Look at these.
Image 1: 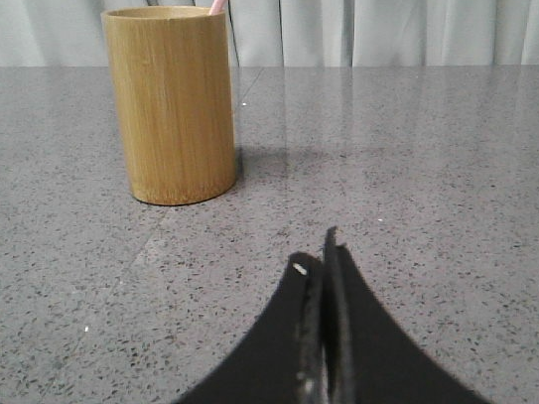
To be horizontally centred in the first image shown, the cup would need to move right.
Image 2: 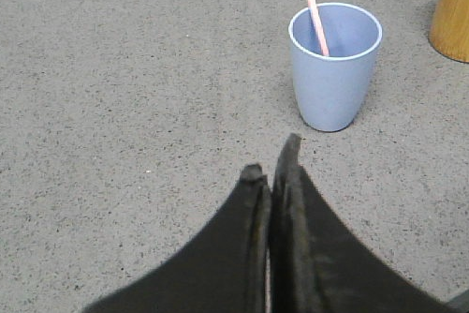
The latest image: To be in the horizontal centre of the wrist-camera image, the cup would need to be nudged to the left.
